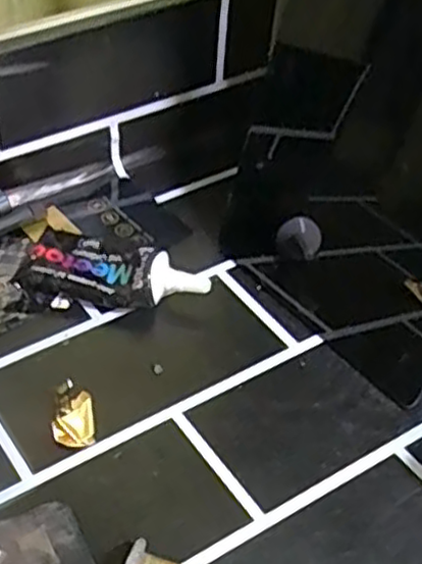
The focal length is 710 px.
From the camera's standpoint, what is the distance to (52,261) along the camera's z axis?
383 millimetres

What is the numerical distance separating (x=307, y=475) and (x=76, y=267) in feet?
0.531

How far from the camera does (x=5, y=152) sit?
42.0 centimetres

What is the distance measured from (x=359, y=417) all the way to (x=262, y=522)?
7.6cm

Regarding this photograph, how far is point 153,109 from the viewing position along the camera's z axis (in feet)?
1.525

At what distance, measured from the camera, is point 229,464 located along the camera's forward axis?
31.6 centimetres

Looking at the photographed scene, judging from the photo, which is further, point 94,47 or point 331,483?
point 94,47

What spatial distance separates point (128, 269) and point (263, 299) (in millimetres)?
76

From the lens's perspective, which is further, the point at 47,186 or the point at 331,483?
the point at 47,186

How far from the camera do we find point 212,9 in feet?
1.497

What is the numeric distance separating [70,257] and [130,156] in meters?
0.108

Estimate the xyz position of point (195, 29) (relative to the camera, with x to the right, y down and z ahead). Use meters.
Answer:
(-0.011, -0.145, 0.456)

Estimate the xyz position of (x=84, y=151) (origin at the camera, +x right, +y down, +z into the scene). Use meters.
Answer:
(-0.078, -0.077, 0.450)

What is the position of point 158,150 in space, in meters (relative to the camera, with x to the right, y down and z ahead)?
(-0.035, -0.082, 0.482)

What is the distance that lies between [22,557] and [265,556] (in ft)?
0.327

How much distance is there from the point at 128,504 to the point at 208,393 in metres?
0.073

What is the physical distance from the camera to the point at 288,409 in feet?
1.124

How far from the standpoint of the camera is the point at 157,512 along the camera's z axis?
295mm

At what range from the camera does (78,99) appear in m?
0.430

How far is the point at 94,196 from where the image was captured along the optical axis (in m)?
0.468
